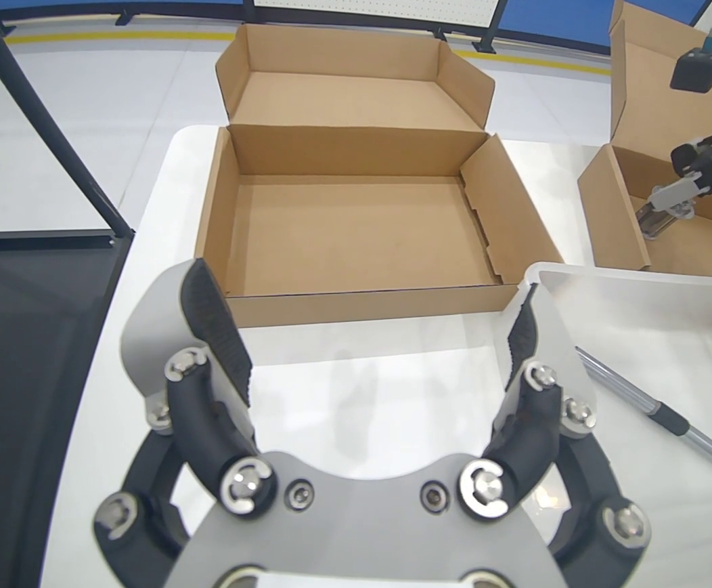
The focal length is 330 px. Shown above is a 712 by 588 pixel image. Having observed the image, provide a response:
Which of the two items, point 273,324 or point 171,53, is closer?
point 273,324

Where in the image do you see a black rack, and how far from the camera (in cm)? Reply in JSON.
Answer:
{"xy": [4, 351], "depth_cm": 39.7}

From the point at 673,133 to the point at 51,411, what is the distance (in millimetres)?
877

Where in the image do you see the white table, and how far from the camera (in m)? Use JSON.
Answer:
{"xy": [343, 373], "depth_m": 0.296}

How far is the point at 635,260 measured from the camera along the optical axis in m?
0.34

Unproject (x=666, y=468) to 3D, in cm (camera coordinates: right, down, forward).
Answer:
(28.6, 16.1, 29.0)

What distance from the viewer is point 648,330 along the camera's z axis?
356mm

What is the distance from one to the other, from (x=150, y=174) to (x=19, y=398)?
1038 millimetres

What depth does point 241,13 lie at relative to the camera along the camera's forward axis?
152.7cm

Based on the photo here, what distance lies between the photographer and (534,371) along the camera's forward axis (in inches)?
3.28

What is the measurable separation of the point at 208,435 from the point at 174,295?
3.8cm

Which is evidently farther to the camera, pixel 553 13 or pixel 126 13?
pixel 553 13

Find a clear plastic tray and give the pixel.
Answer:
(599, 277)

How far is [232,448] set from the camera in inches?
2.81

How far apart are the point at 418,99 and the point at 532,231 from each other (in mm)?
265

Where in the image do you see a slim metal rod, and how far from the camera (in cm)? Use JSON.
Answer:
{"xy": [667, 416], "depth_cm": 29.9}

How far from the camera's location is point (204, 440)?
0.07m

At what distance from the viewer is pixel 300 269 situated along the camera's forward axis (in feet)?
1.11

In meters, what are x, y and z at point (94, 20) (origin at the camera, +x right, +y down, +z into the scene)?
(-1.444, -1.497, 1.520)

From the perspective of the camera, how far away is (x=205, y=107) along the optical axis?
4.414 feet
